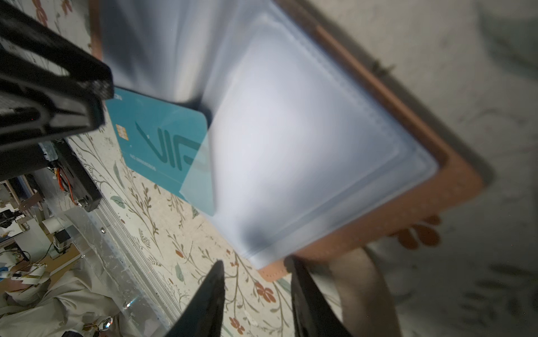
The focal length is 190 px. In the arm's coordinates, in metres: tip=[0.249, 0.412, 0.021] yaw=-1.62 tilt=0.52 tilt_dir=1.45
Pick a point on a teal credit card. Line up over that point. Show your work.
Teal credit card: at (161, 130)
Where the gripper would land: (270, 259)
Gap right in the picture ≈ -0.068 m
Gap up in the picture ≈ 0.059 m
Picture right, in the arm's axes = (cos(yaw), sin(yaw)) = (cos(-1.62), sin(-1.62)) = (-0.049, -0.999)
Picture up, in the arm's axes = (-sin(yaw), cos(yaw)) = (0.999, -0.049)
Move = gap right * picture right + gap up * picture up = -0.068 * (-0.049, -0.999) + 0.059 * (0.999, -0.049) = (0.062, 0.065) m
Target = tip + move = (0.249, 0.412) + (0.062, 0.065) = (0.311, 0.477) m
Length of the move = sqrt(0.062^2 + 0.065^2) = 0.090 m
Lined up before moving (within 0.02 m)? 0.090 >= 0.02, so no
